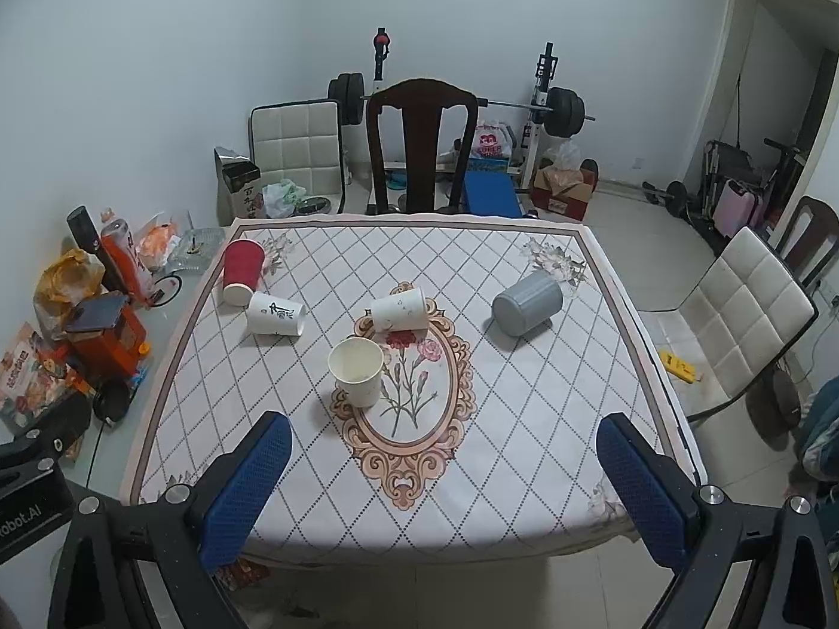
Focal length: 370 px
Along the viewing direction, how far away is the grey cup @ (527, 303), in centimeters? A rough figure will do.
The camera is 59 cm from the grey cup @ (527, 303).
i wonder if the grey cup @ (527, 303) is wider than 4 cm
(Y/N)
Y
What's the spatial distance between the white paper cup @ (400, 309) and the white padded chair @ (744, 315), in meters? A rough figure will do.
About 1.04 m apart.
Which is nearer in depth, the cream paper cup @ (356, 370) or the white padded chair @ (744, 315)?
The cream paper cup is closer.
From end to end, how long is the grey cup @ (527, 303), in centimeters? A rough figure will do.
About 13 cm.
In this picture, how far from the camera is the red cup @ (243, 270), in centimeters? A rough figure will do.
Approximately 62 cm.
